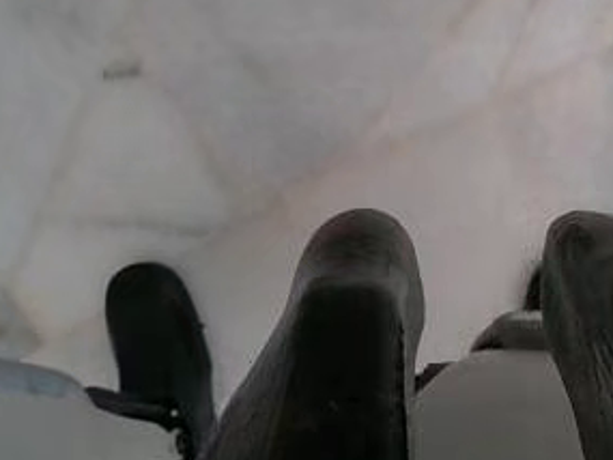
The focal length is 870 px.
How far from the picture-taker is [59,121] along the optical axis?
750 mm

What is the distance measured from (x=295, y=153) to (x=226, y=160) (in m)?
0.058

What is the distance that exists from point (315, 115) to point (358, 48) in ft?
0.208

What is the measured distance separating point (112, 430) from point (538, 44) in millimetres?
408

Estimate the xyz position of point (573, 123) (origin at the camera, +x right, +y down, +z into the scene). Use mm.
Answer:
(203, -80, 639)

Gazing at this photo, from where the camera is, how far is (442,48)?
0.668 m

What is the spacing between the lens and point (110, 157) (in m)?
0.737

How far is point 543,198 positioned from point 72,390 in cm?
35.8

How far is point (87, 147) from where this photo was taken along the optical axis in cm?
74.2

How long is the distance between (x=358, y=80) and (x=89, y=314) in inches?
11.55

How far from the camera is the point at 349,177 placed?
0.685 metres

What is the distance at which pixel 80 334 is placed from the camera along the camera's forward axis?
0.740 m

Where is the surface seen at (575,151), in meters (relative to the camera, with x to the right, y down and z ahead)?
(0.204, -0.059, 0.638)

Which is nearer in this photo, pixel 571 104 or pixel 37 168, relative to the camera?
pixel 571 104

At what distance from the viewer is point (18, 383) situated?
45.3cm

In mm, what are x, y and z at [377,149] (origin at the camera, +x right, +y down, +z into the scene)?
(57, -63, 680)

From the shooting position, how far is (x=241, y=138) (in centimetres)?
70.8

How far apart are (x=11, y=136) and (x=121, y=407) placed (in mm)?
306

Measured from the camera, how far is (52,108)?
75.2cm
